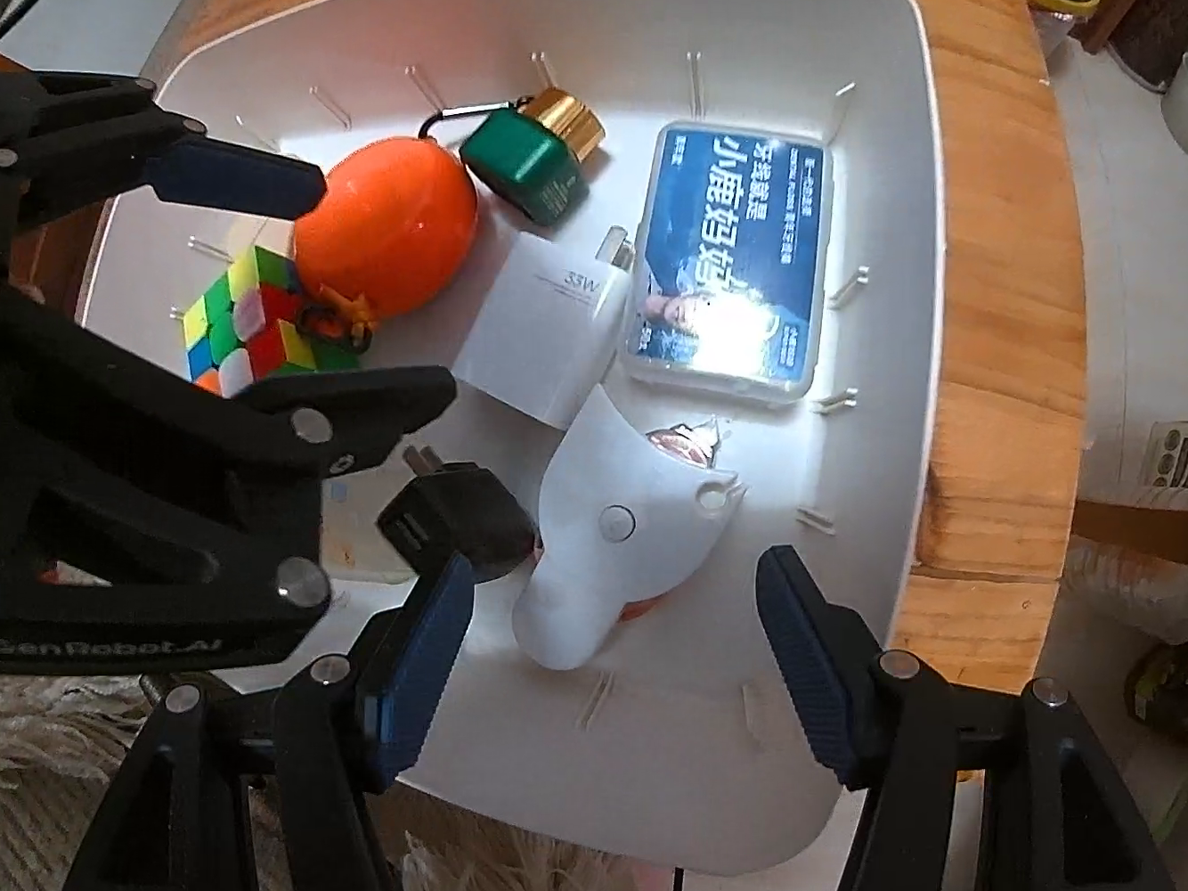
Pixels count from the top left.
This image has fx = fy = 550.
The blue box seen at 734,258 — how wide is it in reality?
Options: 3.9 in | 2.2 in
2.2 in
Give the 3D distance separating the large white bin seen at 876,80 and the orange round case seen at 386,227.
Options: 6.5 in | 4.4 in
6.5 in
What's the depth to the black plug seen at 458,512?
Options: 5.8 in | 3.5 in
5.8 in
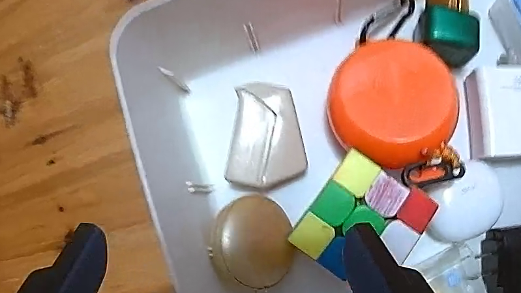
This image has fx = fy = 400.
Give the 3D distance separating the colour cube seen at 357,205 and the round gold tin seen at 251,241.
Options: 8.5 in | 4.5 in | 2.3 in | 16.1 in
2.3 in
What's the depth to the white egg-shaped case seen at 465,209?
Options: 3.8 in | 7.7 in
7.7 in
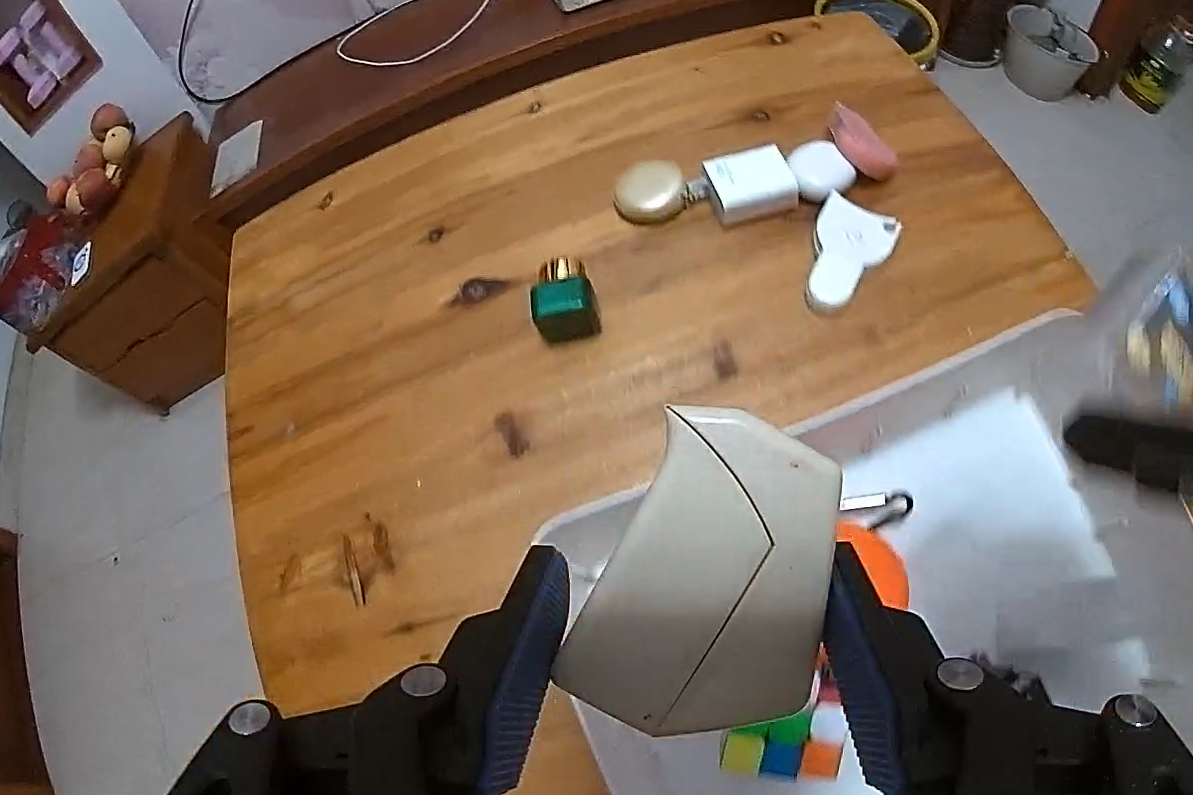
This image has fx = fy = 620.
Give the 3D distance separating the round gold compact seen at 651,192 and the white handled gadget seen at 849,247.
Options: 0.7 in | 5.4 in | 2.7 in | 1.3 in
5.4 in
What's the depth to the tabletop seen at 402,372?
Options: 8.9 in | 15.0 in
15.0 in
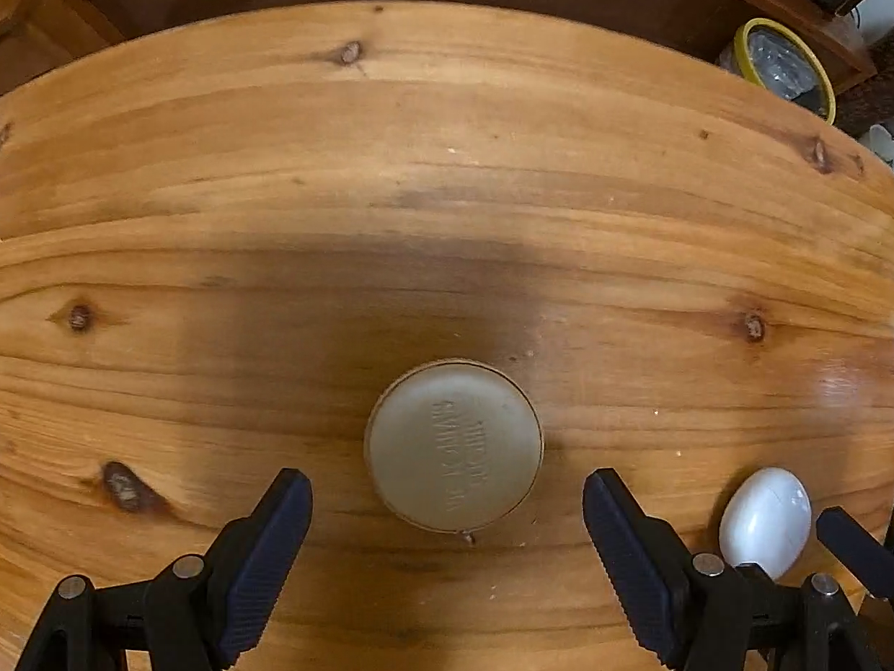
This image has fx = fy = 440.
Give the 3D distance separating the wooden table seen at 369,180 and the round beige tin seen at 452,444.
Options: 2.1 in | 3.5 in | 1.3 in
3.5 in
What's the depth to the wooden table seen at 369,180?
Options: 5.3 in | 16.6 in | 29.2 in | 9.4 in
5.3 in
